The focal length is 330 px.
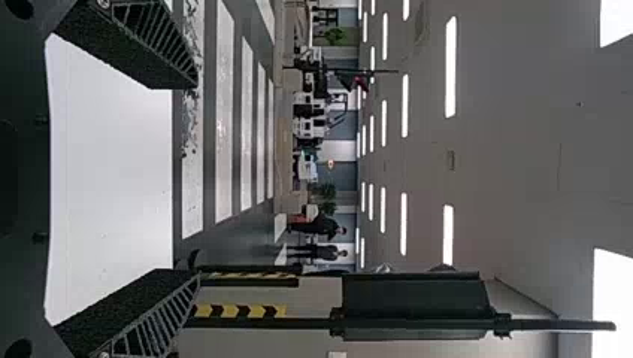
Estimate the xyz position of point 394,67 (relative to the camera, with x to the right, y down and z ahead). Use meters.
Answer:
(1.714, -2.574, 7.573)

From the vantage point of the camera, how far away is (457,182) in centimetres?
398.9

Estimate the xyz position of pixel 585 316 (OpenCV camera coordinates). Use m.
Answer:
(1.650, 0.872, 2.009)

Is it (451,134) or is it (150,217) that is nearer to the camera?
(150,217)

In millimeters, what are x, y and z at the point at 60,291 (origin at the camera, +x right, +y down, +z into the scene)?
(-330, 144, 406)

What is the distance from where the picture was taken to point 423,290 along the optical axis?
1.617 m

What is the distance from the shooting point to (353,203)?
1233.9cm

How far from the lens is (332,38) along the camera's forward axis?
1184.0 cm

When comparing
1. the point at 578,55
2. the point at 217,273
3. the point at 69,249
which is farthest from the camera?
the point at 217,273

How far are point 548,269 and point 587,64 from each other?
4.657 feet

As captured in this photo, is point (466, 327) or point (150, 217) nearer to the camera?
point (150, 217)

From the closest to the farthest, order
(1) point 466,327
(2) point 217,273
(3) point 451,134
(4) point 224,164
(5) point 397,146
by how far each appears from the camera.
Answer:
(1) point 466,327, (2) point 217,273, (4) point 224,164, (3) point 451,134, (5) point 397,146

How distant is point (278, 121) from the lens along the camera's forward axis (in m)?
7.010

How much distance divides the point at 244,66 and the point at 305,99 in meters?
5.206

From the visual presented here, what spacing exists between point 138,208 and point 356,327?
4.024 feet

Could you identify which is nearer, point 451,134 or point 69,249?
point 69,249

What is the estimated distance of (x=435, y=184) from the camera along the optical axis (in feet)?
15.800

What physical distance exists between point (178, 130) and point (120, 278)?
2024 millimetres

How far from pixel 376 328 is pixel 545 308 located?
1648 millimetres

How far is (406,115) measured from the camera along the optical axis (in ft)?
21.321

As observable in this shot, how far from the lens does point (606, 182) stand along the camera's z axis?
1.868 metres

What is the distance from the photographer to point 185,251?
2.510m

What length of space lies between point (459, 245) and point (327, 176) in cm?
870.6
